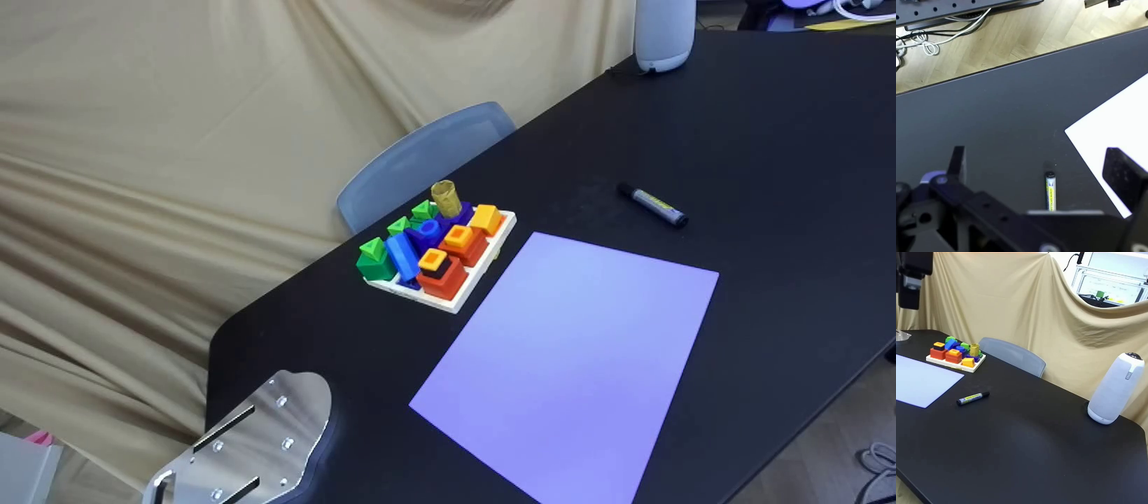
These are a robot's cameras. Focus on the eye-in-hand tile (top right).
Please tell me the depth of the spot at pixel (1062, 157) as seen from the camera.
522 millimetres
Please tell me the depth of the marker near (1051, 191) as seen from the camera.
521 millimetres
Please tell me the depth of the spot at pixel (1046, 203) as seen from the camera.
550 millimetres
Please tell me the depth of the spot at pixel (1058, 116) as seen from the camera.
493 millimetres
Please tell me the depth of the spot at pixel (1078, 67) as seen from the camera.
471 millimetres
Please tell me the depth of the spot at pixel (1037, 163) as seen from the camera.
517 millimetres
